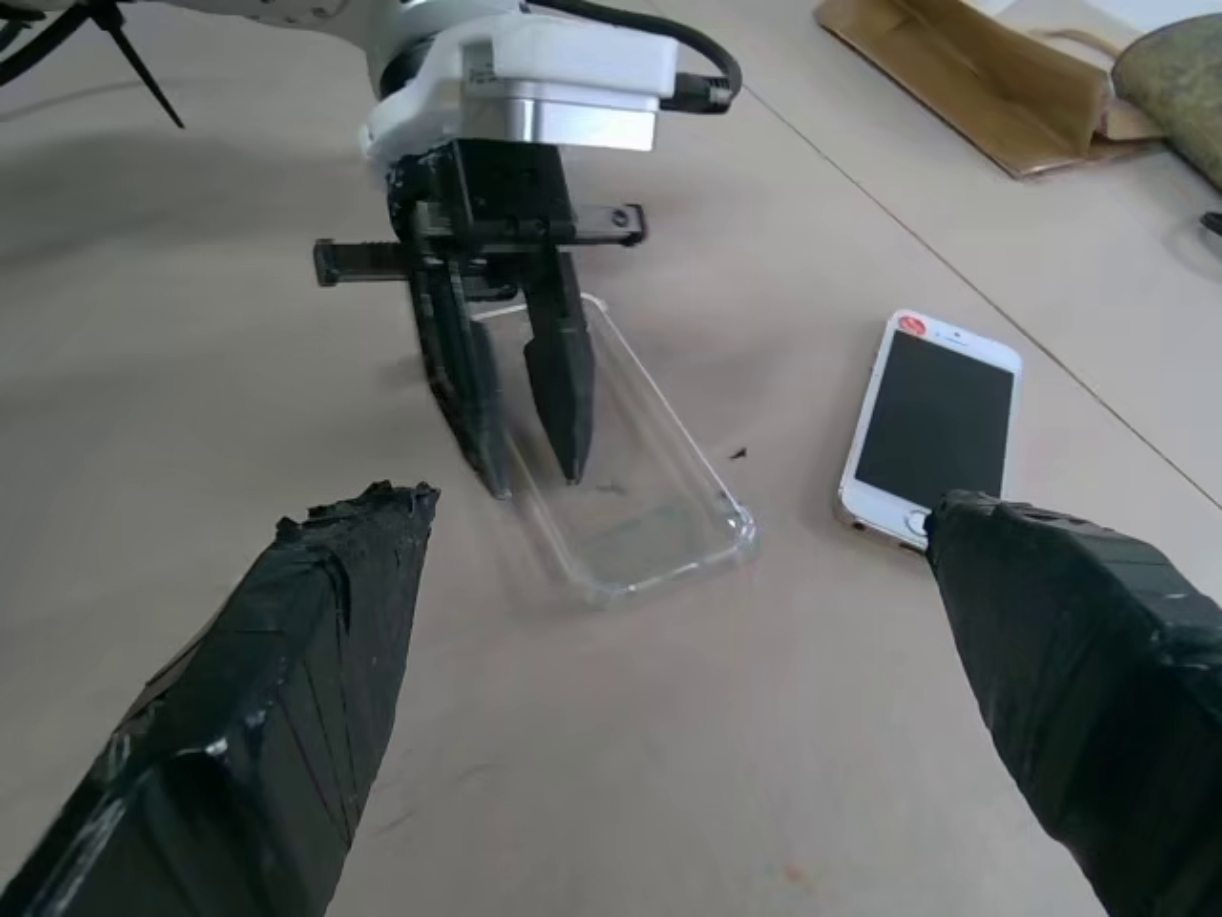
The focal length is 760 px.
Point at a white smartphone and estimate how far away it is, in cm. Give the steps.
Position in the image: (936, 425)
Endpoints: (859, 415), (1006, 457)
Size in the image = sqrt((1006 - 859)^2 + (457 - 415)^2) = 153 px
Physical size: about 5.5 cm
Depth = focal length * physical size / size in the image = 760 * 5.5 / 153 = 27.3 cm
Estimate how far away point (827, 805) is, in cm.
18.8
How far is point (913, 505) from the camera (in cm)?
24.7
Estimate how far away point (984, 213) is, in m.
0.383
